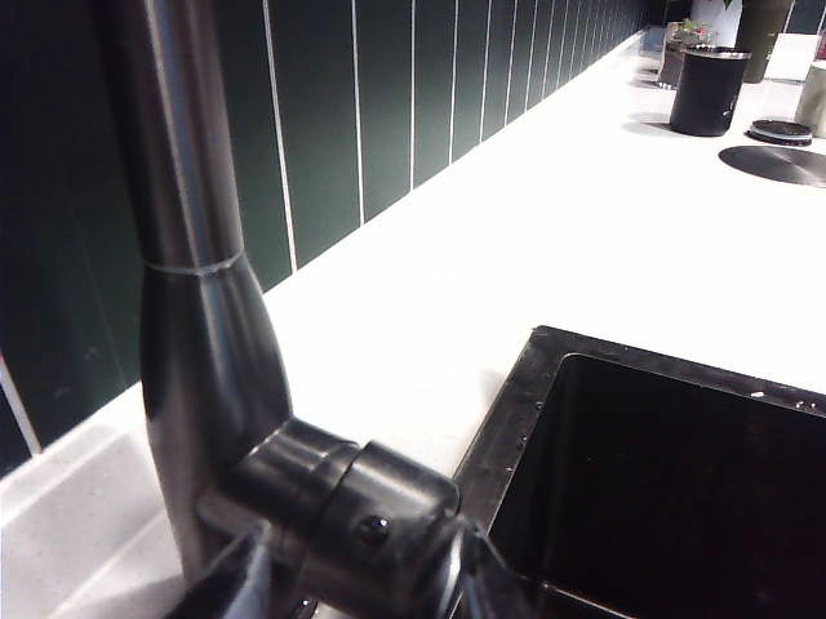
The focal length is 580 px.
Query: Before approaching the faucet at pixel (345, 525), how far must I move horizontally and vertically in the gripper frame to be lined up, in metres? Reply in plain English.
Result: To line the gripper up with the faucet at pixel (345, 525) in its own frame, it should move 0.011 metres to the left and 0.040 metres down.
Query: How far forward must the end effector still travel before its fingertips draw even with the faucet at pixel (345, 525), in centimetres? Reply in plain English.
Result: Projected onto the approach axis, the distance from the fingertips to the faucet at pixel (345, 525) comes to 3.8 centimetres.
